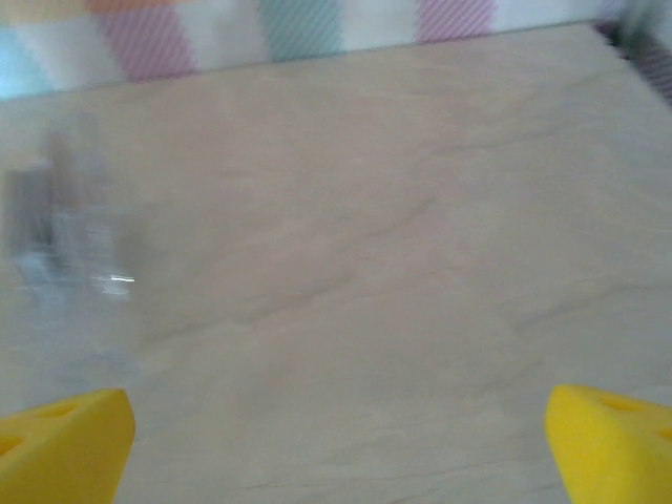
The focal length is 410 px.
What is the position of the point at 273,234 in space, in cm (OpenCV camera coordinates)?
(-4.7, -1.5, 33.6)

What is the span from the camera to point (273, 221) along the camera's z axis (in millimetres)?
344

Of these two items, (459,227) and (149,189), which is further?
(149,189)

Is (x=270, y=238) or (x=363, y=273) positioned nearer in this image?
(x=363, y=273)

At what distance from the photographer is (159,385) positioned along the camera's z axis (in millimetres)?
270

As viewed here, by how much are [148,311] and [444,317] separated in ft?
0.700

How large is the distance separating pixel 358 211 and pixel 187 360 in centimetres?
17.3

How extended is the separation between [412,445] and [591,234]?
0.208 m

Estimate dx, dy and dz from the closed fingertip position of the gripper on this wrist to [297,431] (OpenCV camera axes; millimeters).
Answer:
(-21, 71, 153)

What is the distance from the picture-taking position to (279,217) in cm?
34.5

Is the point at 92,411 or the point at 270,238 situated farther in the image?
the point at 270,238

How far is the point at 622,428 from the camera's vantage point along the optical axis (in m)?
0.070

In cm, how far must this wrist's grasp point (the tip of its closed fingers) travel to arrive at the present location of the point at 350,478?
16.4

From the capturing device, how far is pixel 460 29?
0.484 m

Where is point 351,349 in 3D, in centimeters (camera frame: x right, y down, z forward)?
(1.3, 6.3, 27.3)

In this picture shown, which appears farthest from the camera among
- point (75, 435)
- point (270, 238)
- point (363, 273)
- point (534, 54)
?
point (534, 54)

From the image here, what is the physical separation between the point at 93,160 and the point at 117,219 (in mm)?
97

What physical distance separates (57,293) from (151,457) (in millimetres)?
160

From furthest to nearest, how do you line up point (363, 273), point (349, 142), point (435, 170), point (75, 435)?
point (349, 142) → point (435, 170) → point (363, 273) → point (75, 435)

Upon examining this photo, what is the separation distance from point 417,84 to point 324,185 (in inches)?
6.84

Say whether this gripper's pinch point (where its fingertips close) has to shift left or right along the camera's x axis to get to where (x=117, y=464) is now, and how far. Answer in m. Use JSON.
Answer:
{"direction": "left", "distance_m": 0.048}

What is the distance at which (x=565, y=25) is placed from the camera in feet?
1.591

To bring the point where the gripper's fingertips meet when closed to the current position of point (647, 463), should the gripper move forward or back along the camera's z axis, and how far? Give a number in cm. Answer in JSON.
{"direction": "back", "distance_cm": 2.8}

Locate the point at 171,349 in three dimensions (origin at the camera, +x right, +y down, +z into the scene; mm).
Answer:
(-110, 66, 284)

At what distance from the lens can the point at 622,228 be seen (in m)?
0.310

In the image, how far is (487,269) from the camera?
0.299 meters

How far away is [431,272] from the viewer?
30.2 centimetres
